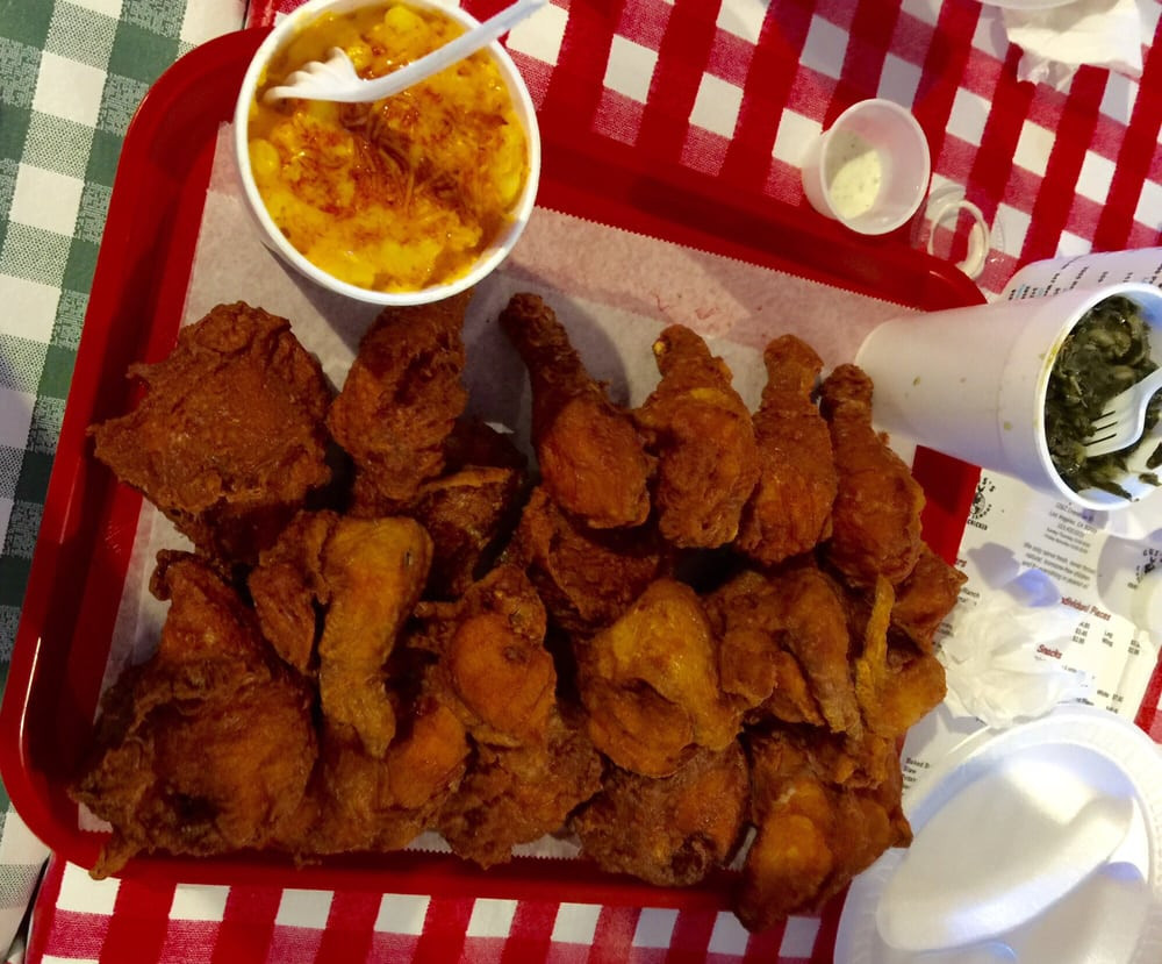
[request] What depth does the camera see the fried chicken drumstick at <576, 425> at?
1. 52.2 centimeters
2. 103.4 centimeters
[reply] 1. 52.2 centimeters
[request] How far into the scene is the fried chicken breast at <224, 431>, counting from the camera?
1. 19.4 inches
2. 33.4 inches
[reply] 1. 19.4 inches
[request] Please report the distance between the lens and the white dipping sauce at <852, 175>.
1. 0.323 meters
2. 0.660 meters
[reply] 2. 0.660 meters
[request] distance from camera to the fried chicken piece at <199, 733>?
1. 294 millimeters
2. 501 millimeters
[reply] 2. 501 millimeters
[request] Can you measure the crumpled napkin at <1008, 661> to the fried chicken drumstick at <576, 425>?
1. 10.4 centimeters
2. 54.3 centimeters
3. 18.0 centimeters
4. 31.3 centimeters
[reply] 4. 31.3 centimeters
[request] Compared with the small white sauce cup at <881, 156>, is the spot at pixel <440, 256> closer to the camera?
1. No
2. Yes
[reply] 2. Yes
